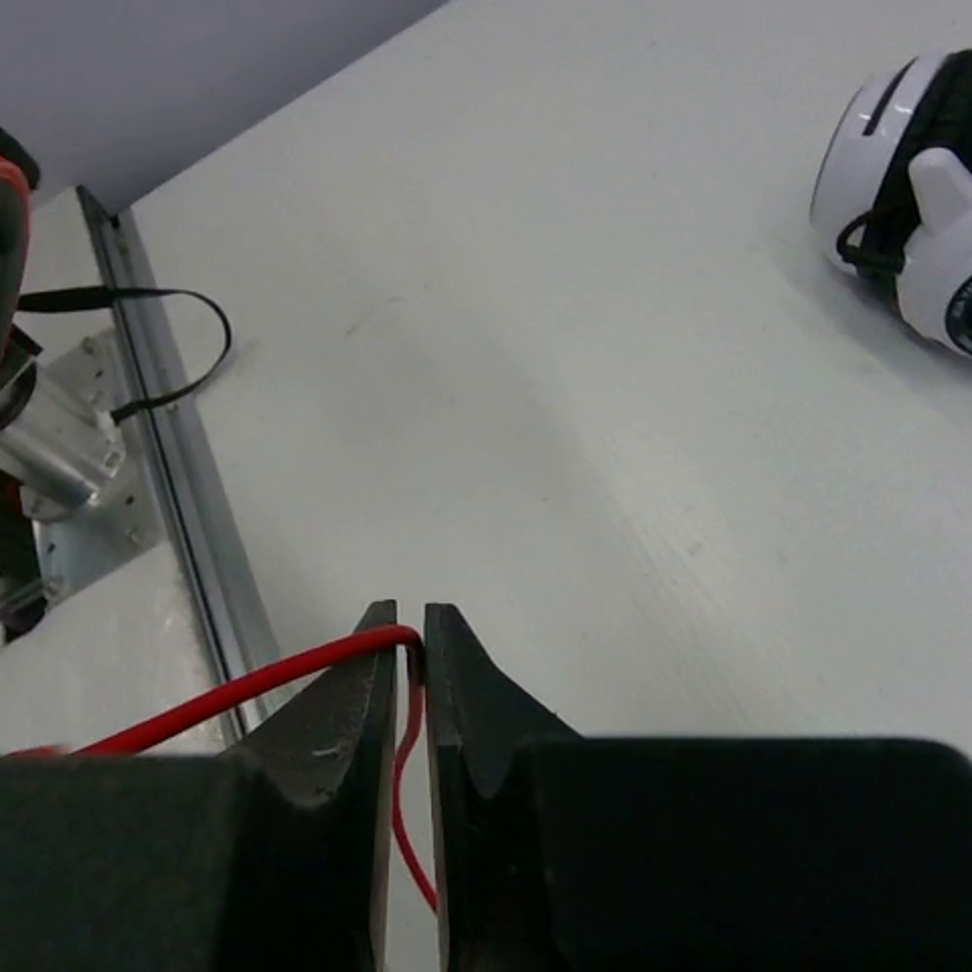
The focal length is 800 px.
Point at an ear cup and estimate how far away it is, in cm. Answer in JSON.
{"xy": [956, 112], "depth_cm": 31.8}
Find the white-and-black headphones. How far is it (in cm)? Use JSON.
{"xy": [932, 203], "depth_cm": 31.0}
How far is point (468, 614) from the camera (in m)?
0.395
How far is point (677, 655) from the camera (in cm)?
35.1
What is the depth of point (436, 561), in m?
0.414
